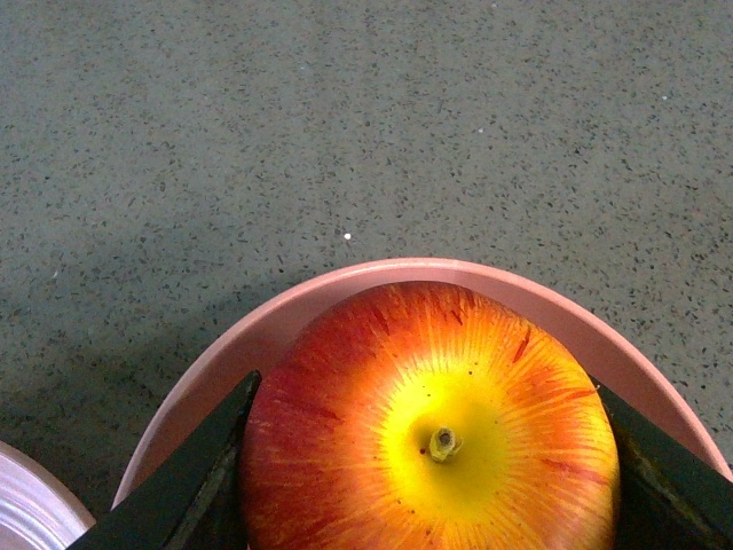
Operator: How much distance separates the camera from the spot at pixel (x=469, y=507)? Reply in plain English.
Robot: From where the picture was taken, the spot at pixel (x=469, y=507) is about 7 centimeters away.
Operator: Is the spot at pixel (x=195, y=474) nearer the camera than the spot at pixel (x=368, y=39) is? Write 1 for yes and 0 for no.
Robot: 1
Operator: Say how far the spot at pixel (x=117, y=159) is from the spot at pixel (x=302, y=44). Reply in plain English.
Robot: Measured point to point, the spot at pixel (x=117, y=159) and the spot at pixel (x=302, y=44) are 11 centimeters apart.
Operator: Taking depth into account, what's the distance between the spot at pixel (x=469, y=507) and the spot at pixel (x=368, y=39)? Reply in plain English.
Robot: A string stretched from the spot at pixel (x=469, y=507) to the spot at pixel (x=368, y=39) would measure 25 centimeters.
